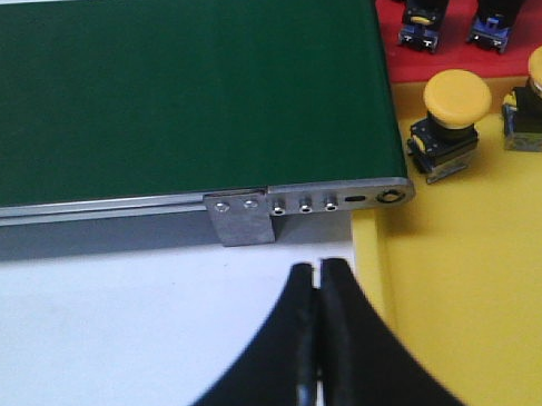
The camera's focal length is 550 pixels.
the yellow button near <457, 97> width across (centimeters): 4
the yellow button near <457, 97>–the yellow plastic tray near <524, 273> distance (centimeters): 12
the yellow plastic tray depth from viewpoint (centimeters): 33
